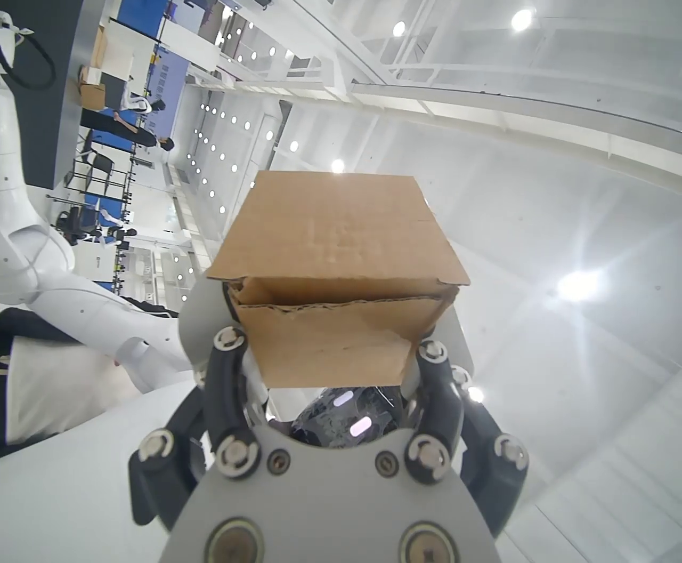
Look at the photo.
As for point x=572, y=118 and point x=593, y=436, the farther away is point x=593, y=436.
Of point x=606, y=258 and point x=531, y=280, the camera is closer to point x=606, y=258.
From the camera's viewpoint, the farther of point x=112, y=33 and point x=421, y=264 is point x=112, y=33.
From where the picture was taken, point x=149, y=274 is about 9.43 m away.
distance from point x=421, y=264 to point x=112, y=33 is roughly 8.33 m
